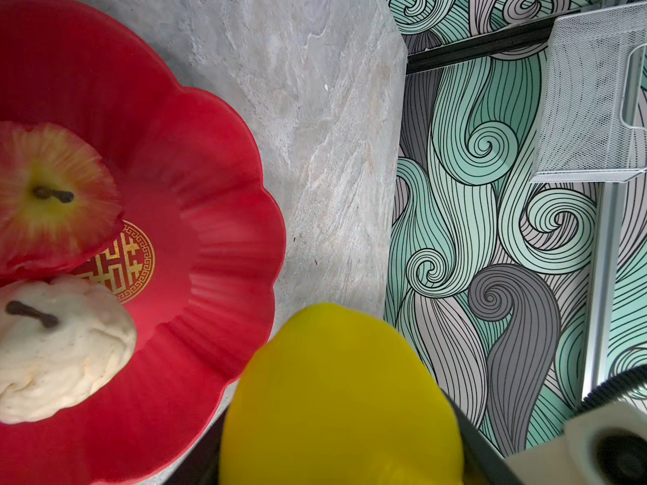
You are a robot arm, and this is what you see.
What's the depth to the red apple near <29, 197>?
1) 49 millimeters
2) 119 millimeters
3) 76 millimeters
2
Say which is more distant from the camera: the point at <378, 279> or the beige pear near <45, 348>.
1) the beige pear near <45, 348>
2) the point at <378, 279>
2
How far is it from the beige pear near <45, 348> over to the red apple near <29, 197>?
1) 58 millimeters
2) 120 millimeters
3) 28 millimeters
1
